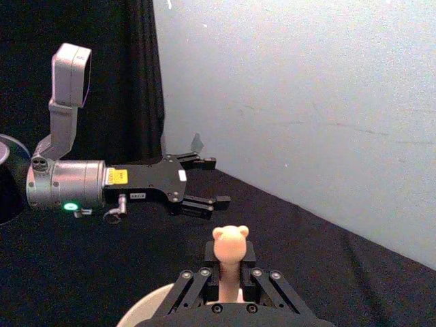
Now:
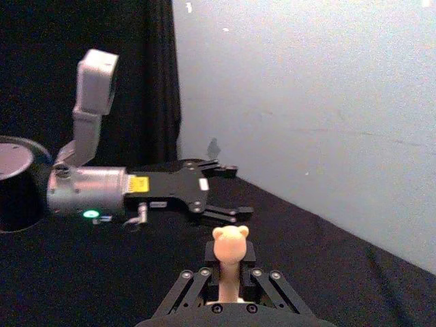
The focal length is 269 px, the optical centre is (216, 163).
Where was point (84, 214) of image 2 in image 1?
[64, 206]
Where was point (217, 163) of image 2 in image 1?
[196, 155]
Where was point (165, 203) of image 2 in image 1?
[144, 194]
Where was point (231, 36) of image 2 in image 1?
[211, 32]
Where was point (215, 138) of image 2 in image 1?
[198, 134]
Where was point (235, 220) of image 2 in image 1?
[212, 208]
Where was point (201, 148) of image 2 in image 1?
[185, 144]
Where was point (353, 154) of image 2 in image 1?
[328, 145]
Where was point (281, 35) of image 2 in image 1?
[258, 31]
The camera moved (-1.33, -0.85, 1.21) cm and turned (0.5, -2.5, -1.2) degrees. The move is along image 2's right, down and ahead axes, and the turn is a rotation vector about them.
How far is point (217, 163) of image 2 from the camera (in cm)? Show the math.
Match in image 1: (196, 155)
Lens distortion: small
Corrected for the turn = (196, 155) rotated by (-0.5, 2.5, 1.2) degrees = (208, 157)
Disparity in x = 208 − 217 = -9 px, too small to triangulate
Estimated depth ≈ 37.9 cm
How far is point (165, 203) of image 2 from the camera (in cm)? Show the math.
Match in image 1: (144, 194)
Lens distortion: small
Corrected for the turn = (144, 194) rotated by (-0.5, 2.5, 1.2) degrees = (156, 195)
Disparity in x = 156 − 165 = -9 px, too small to triangulate
Estimated depth ≈ 31.2 cm
